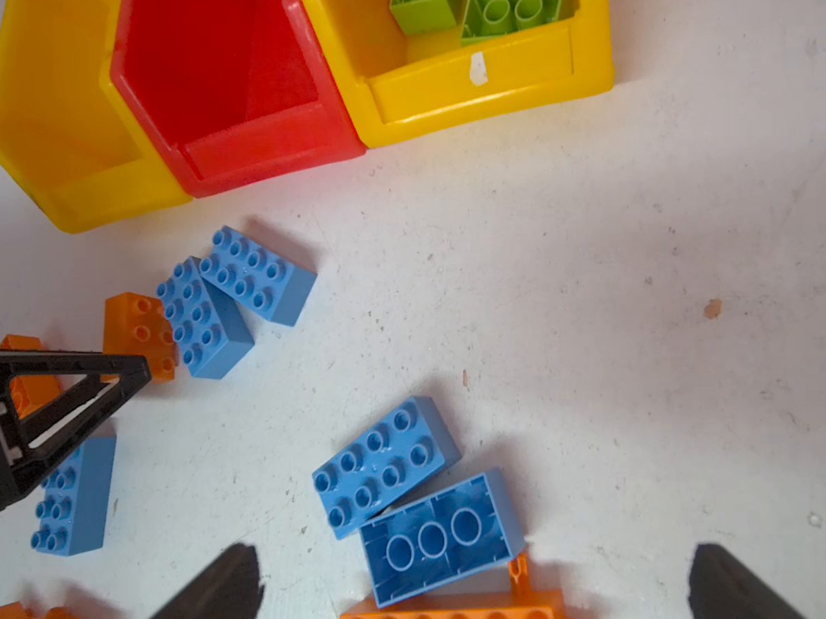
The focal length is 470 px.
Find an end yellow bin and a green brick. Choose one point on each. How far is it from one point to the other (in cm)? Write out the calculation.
End yellow bin: pixel (63, 135), depth ≈ 31.9 cm
Green brick: pixel (515, 3), depth ≈ 23.1 cm
Gap across the image ≈ 30.5 cm
Depth gap = 31.9 − 23.1 = 8.8 cm
Total distance = √(gap across the image² + depth gap²) = √(30.5² + 8.8²) = 31.7 cm
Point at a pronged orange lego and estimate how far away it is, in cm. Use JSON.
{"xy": [137, 331], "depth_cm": 27.7}
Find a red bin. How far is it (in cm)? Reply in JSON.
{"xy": [220, 69], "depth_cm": 29.6}
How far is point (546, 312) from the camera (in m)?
0.22
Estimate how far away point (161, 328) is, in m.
0.29
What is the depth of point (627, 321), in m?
0.20
